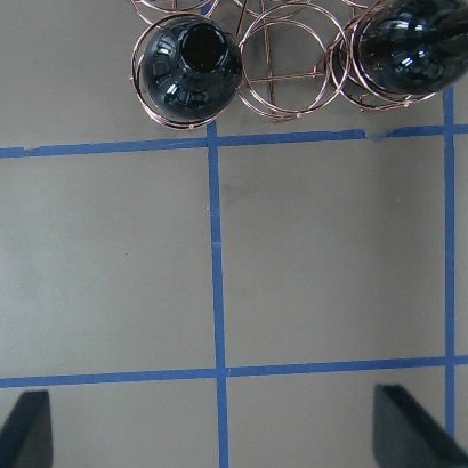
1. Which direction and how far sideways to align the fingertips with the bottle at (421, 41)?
6.1 inches right to line up with the bottle at (421, 41).
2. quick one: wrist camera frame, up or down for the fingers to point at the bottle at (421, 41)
Shift up.
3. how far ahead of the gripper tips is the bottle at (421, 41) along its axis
Estimated 8.0 inches.
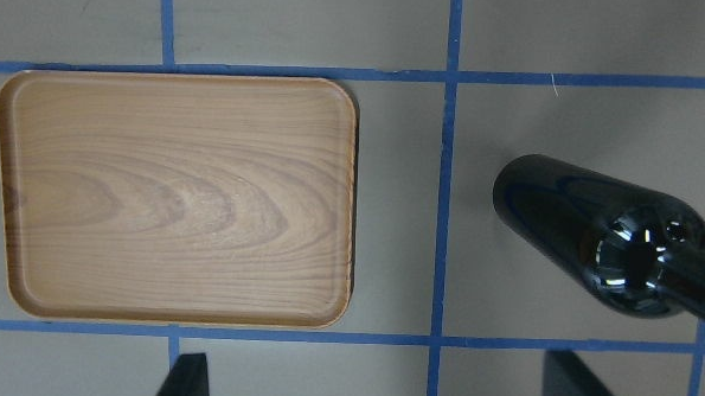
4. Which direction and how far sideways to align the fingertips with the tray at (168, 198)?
6.1 inches left to line up with the tray at (168, 198).
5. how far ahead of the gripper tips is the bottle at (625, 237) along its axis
Estimated 5.1 inches.
